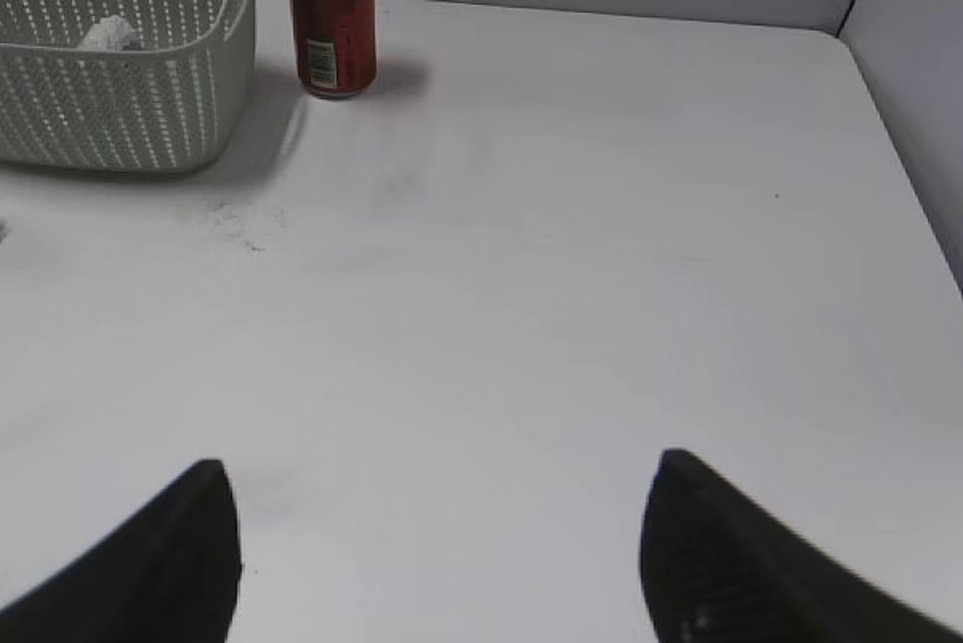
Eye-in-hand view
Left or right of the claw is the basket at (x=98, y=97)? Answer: Left.
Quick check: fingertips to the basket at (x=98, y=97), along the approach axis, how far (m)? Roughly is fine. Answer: 0.35 m.
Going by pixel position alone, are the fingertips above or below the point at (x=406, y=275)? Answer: Below.
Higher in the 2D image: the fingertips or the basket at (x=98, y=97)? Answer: The basket at (x=98, y=97).
